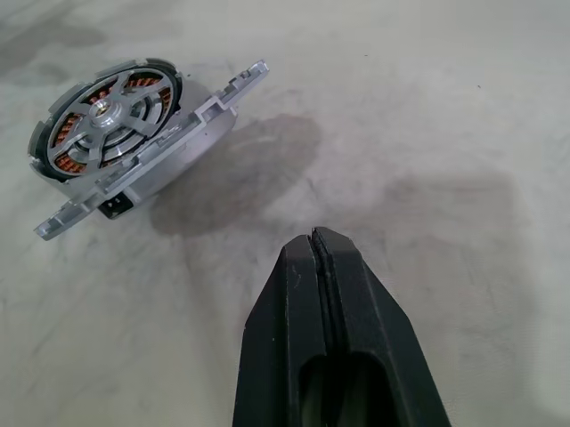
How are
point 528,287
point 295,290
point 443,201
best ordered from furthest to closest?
point 443,201 → point 528,287 → point 295,290

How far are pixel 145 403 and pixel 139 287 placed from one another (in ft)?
0.16

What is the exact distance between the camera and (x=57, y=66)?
0.28m

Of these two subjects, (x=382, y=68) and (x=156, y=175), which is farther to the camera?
(x=382, y=68)

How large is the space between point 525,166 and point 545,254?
3.9cm

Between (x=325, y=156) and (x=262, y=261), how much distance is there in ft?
0.20

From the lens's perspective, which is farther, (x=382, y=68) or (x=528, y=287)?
(x=382, y=68)

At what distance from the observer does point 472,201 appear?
138mm

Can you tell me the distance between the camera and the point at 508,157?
143mm

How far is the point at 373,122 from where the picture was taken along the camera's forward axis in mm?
172

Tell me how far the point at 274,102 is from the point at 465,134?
3.93 inches

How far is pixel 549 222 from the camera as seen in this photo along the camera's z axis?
12.6 centimetres

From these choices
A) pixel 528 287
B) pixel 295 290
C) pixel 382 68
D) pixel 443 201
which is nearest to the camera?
pixel 295 290

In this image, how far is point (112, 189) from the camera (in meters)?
0.13

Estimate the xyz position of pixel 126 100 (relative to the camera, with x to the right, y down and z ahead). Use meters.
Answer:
(-0.075, -0.054, 0.169)

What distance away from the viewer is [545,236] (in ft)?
0.41

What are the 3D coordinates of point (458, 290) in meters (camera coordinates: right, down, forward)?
(0.062, 0.027, 0.122)

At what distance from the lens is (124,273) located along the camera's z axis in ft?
0.53

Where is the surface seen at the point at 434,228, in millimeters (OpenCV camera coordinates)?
(60, 6, 136)

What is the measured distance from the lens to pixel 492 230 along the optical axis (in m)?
0.13

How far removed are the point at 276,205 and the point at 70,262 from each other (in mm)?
107

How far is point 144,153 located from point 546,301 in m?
0.15

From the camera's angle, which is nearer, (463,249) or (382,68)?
(463,249)
